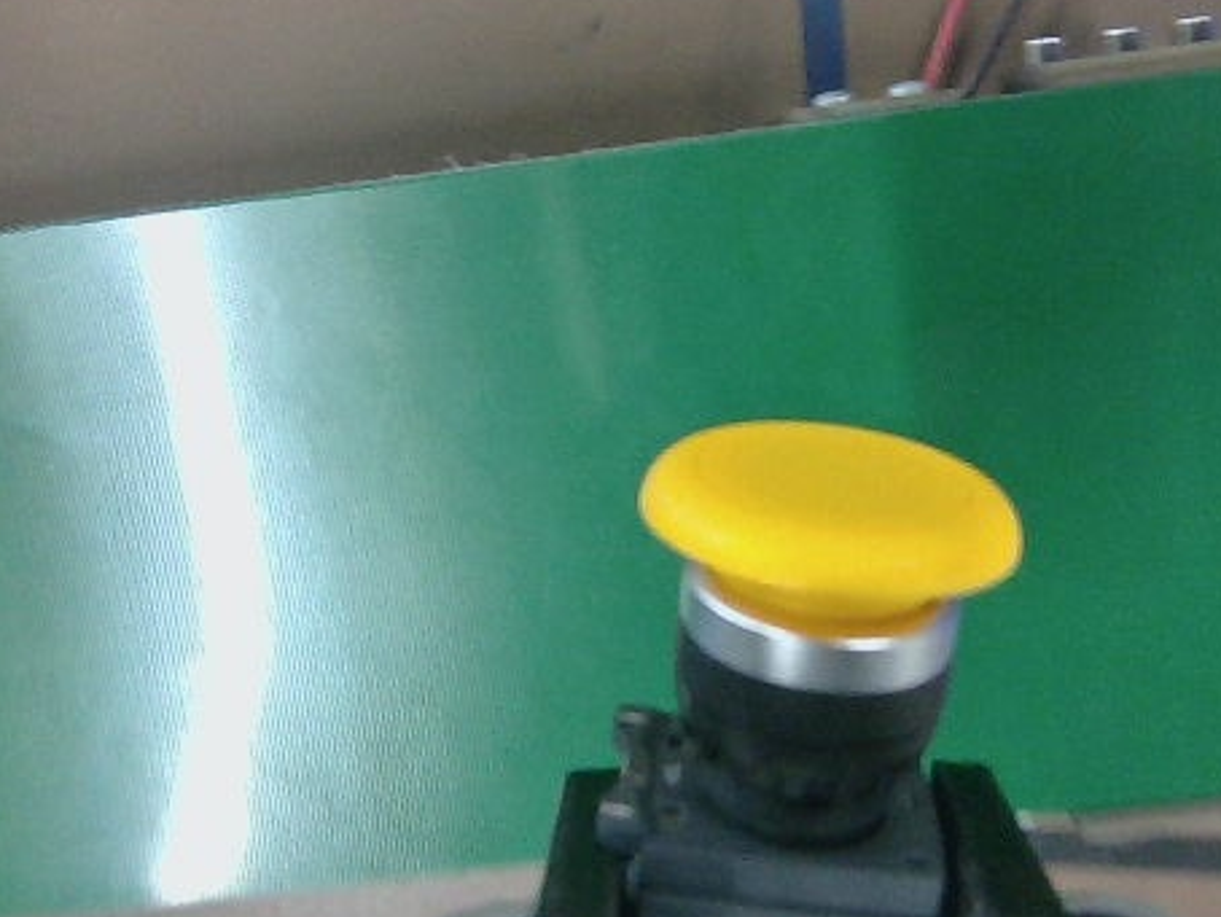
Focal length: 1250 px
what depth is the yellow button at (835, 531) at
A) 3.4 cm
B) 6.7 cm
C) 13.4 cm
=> C
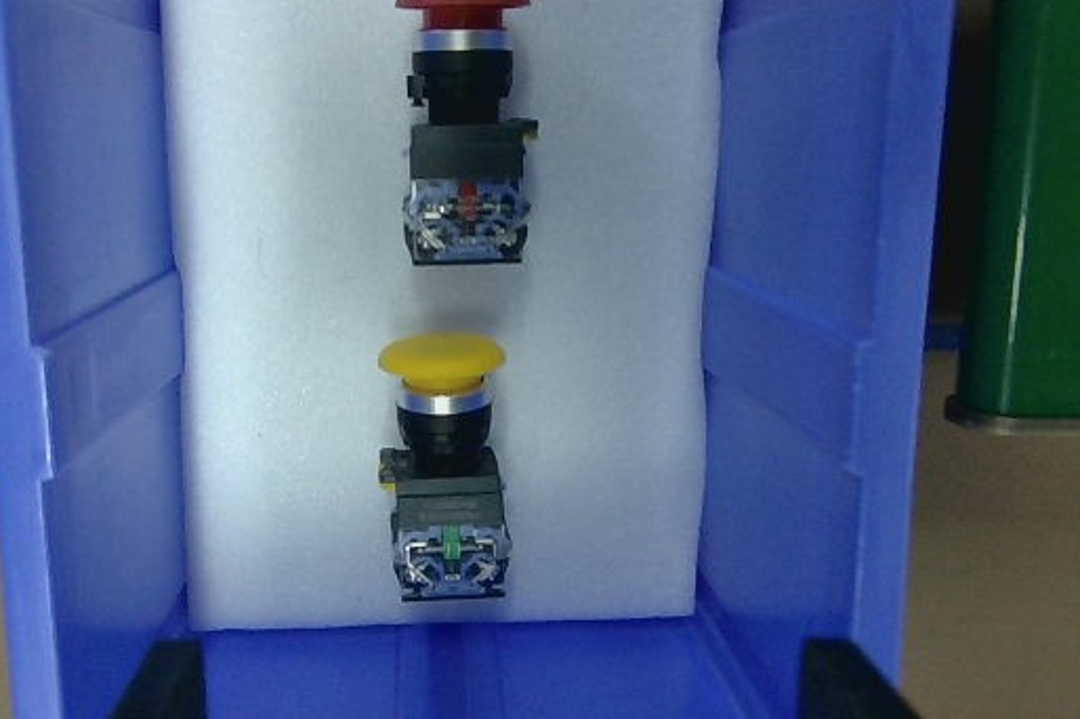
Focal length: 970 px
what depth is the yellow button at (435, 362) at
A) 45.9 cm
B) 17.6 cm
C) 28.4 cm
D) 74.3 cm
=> C
